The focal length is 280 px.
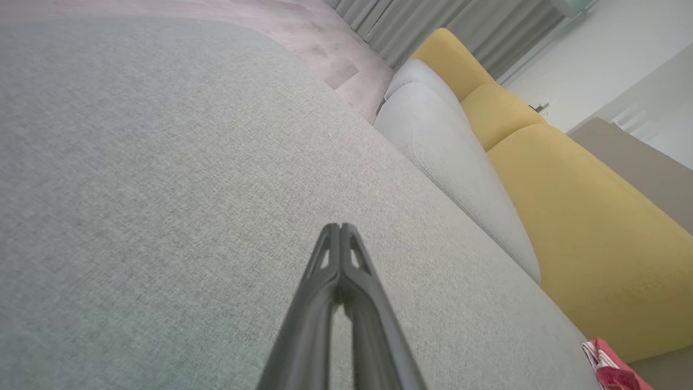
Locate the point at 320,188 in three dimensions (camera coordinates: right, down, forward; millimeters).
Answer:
(-22, -5, 236)

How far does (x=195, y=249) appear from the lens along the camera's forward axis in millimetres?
143

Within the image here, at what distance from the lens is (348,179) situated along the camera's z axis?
0.891 feet

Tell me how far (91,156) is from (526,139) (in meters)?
1.68

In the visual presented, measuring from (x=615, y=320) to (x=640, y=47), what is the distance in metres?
1.97

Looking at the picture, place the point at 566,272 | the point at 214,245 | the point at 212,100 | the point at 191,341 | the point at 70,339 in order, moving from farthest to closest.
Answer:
the point at 566,272 > the point at 212,100 > the point at 214,245 > the point at 191,341 > the point at 70,339

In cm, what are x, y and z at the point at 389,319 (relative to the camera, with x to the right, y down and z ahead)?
(1.0, 2.9, 6.4)

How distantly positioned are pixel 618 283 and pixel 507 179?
0.70 meters

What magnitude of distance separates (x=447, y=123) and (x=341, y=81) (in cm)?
99.4

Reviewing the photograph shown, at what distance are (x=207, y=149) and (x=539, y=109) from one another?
102.14 inches

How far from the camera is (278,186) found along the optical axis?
0.21 meters

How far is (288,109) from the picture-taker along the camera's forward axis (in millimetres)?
290

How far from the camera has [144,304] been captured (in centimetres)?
11.7

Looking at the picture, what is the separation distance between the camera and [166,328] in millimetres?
117

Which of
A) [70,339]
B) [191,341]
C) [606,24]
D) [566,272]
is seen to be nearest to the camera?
[70,339]

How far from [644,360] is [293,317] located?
116.5 centimetres

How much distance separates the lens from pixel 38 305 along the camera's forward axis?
0.10 metres

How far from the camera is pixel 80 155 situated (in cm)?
13.5

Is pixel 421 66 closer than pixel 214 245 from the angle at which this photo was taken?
No

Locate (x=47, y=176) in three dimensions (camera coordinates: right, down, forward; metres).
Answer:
(-0.139, -0.009, 0.121)

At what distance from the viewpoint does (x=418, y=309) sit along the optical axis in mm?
222
